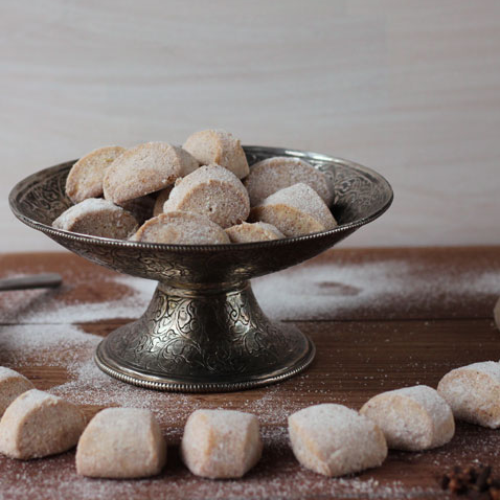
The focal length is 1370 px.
(1) Can you estimate how long the ornate metal pedestal bowl near (207,288) is?
Solution: About 16.4 centimeters.
(2) What's the distance between the round sugar-dusted cookie near (492,394) and the ornate metal pedestal bowl near (207,288)?
Solution: About 13.2 centimeters.
